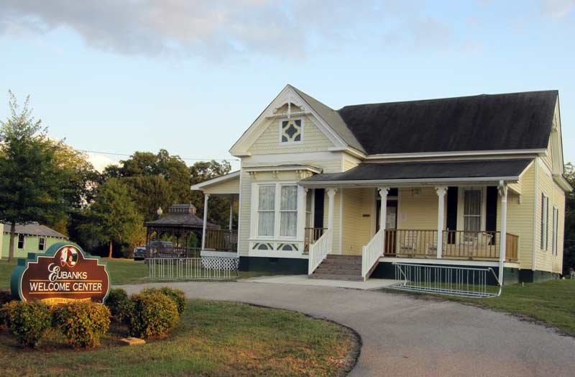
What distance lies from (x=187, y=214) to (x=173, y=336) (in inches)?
1193

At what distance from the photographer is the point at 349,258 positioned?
21.8m

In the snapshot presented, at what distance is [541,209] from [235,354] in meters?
18.1

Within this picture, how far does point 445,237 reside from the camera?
21469 millimetres

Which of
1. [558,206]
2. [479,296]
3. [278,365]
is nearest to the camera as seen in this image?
[278,365]

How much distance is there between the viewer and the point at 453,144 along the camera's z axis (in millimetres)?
23516

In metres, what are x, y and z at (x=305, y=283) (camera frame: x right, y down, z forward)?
(0.55, 2.84, 18.86)

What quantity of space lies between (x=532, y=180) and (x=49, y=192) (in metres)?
24.0

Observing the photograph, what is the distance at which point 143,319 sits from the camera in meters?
10.4

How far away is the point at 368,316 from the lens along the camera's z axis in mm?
12930

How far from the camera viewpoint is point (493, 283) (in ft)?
66.2

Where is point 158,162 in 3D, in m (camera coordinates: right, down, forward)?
(-14.36, -2.84, 70.44)

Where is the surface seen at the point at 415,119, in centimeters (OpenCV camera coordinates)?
(525, -283, 2606)

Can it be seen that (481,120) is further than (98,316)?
Yes

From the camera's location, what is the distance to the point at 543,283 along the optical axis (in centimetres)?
2281

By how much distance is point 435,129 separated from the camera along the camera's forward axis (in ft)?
81.4

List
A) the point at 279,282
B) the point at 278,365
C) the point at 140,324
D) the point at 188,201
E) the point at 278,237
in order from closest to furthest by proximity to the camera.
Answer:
the point at 278,365, the point at 140,324, the point at 279,282, the point at 278,237, the point at 188,201

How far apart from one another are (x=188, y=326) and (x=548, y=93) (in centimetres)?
1875

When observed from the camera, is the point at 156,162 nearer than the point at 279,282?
No

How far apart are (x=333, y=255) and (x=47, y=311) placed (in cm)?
1375

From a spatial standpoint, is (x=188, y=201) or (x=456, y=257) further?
(x=188, y=201)

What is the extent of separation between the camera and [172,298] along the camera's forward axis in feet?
38.0

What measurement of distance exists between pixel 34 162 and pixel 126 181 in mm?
32055
